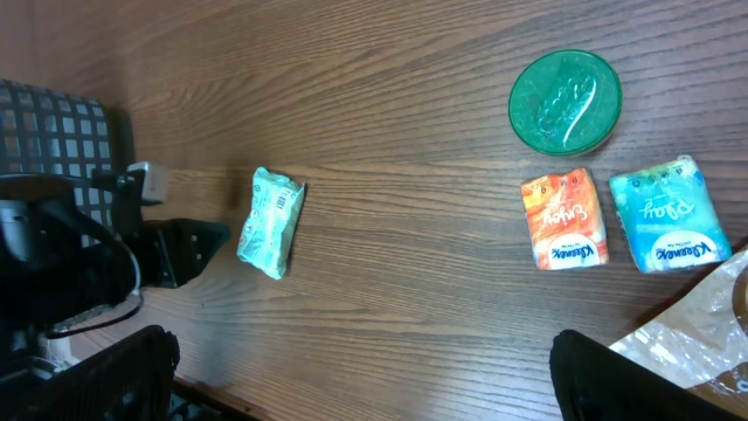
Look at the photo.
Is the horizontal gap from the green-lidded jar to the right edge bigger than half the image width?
No.

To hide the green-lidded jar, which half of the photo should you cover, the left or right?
Right.

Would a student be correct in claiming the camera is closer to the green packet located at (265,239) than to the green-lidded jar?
No.

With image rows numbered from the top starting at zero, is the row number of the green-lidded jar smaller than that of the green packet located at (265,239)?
Yes.

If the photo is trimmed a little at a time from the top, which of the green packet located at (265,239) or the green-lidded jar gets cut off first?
The green-lidded jar.

